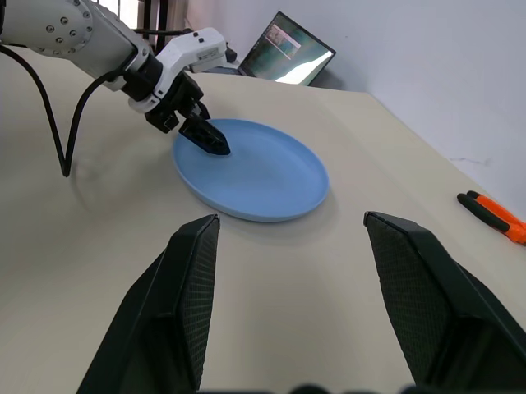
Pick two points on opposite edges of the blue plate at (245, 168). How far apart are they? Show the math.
Actual size ~ 18.0 cm
Edge pixels: (173, 148), (326, 192)
Size in the image = sqrt((326 - 173)**2 + (192 - 148)**2) = 159 px
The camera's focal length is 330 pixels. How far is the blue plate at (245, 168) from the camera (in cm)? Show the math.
Depth = focal length * actual size / size in the image = 330 * 18.0 / 159 = 37.4 cm
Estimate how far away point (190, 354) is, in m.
0.066
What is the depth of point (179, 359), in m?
0.065
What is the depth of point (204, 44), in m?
0.338
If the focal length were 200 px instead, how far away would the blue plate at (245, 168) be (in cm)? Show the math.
Depth = focal length * actual size / size in the image = 200 * 18.0 / 159 = 22.6 cm
